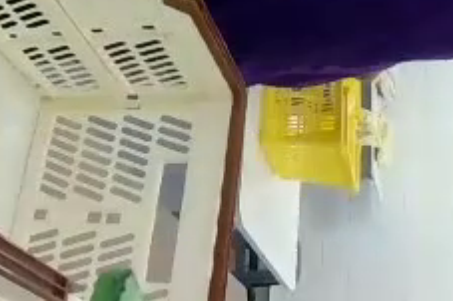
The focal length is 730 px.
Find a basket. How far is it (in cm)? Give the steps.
Pixel: (312, 124)
Endpoints: (260, 132), (357, 135)
Span in pixels = sqrt((357 - 260)^2 + (135 - 132)^2) = 97 px
Actual span: about 22.2 cm
Distance from the camera = focal length * actual span / span in pixels = 730 * 22.2 / 97 = 167.1 cm
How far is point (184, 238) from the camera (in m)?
0.58
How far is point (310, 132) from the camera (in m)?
1.62
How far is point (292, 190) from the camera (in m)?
1.83
